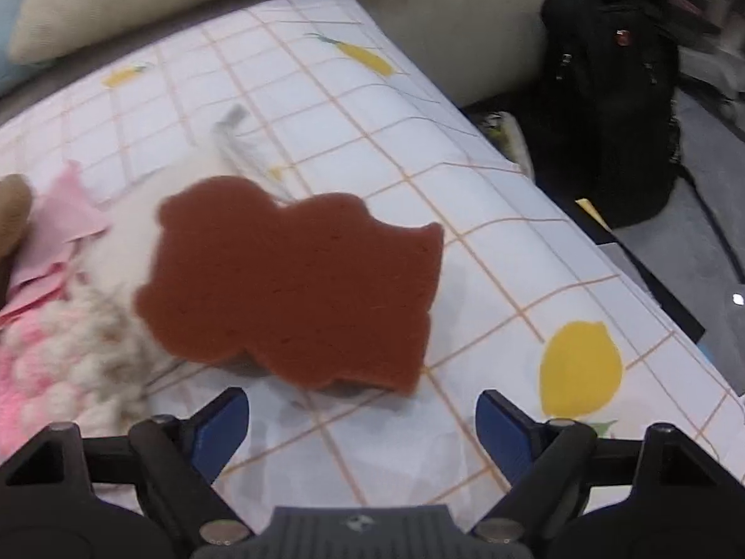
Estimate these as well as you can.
the brown sponge at (316, 289) observed depth (mm) ... 178
the brown sponge at (316, 289) width (real) (mm) ... 69
